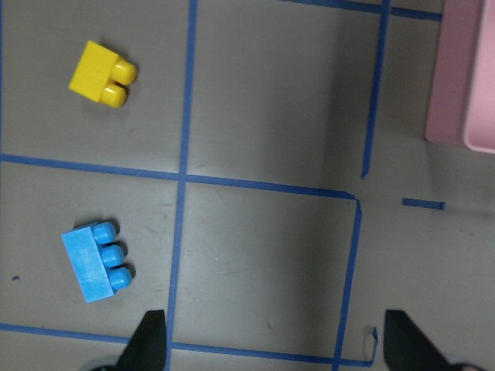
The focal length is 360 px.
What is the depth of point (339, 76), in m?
0.463
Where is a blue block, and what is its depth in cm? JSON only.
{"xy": [95, 260], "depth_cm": 45.5}
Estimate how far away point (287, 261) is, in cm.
49.2
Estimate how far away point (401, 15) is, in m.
0.456
